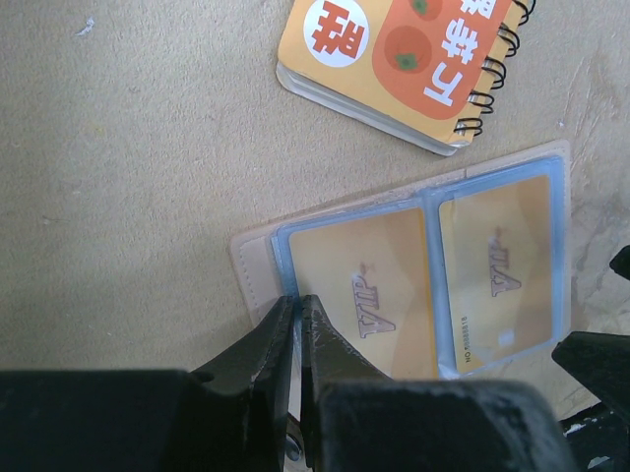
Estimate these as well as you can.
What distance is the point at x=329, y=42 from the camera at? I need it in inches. That's 5.0 inches.
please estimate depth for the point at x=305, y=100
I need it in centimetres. Roughly 13.8 centimetres from the viewpoint.
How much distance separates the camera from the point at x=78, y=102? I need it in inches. 4.6 inches or so.
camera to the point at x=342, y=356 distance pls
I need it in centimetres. Close to 8.7 centimetres.
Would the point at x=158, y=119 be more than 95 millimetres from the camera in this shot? yes
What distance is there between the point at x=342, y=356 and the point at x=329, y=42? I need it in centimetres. It's about 10.0 centimetres.
